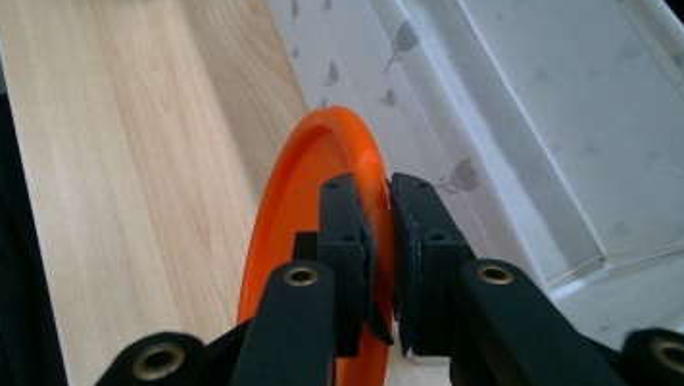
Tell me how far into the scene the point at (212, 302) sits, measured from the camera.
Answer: Depth: 348mm.
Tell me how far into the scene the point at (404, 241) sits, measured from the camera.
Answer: Depth: 88mm.
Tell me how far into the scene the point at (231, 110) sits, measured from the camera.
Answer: Depth: 417mm.
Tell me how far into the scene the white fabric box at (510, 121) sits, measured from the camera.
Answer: Depth: 507mm.
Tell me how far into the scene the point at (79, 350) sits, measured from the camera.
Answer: Depth: 312mm.
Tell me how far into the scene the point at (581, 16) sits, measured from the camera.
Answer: Depth: 428mm.
